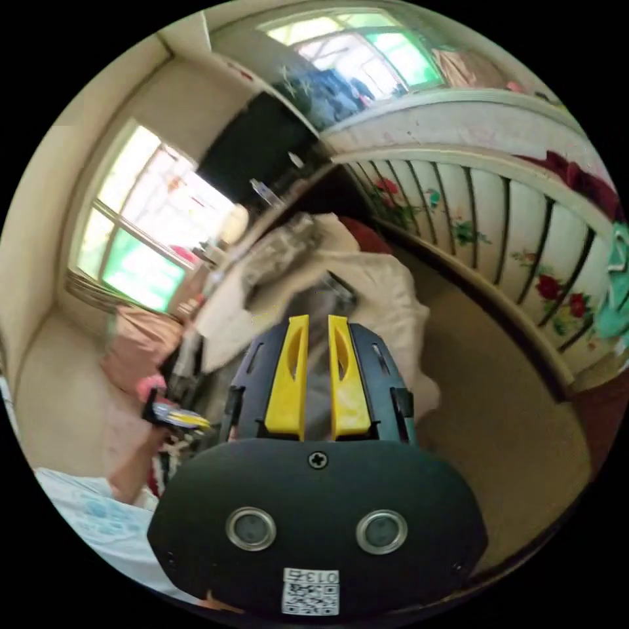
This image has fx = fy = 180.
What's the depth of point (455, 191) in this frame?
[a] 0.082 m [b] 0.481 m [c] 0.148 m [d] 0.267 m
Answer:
[b]
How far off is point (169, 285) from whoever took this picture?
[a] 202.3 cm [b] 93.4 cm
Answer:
[a]
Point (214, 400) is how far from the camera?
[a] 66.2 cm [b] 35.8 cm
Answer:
[a]
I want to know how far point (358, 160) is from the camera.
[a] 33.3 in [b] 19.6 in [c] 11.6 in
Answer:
[a]
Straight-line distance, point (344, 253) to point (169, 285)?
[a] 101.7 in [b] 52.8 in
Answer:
[a]
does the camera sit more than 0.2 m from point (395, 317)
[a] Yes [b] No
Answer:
[a]
